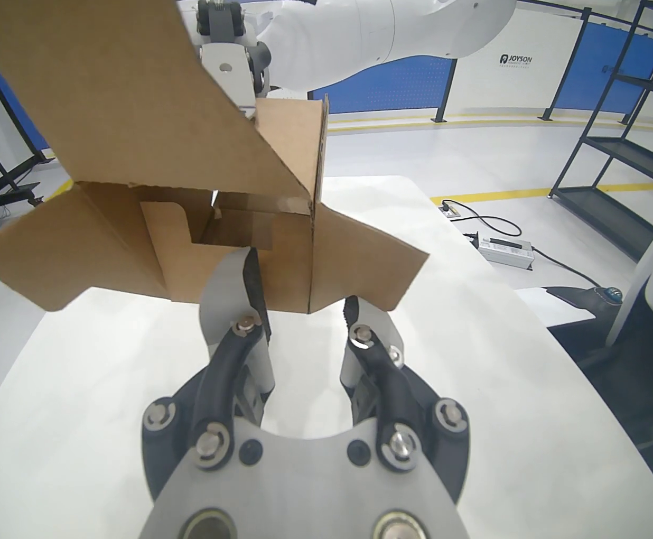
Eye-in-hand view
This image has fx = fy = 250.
In this picture, how far from the camera is the spot at pixel (501, 527)? Tell me briefly. Answer: Roughly 16.3cm.
quick q: the spot at pixel (344, 161) farther from cam than the spot at pixel (319, 338)? Answer: yes
Can you estimate how far the spot at pixel (501, 527) is from the spot at pixel (319, 338)? Answer in a sentence. Answer: I'd say 20.1cm.
